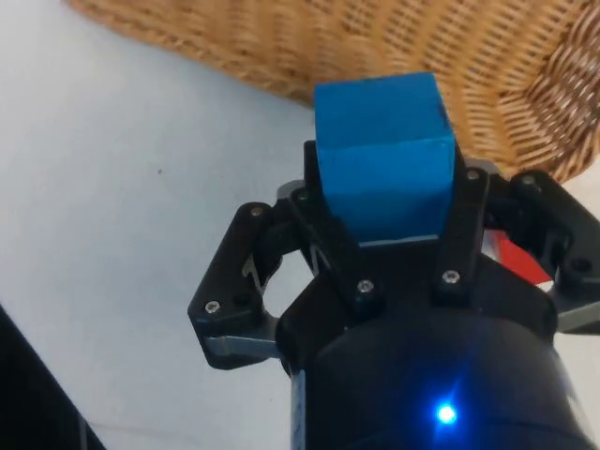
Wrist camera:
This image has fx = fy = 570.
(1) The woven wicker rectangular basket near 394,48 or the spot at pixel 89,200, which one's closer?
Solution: the woven wicker rectangular basket near 394,48
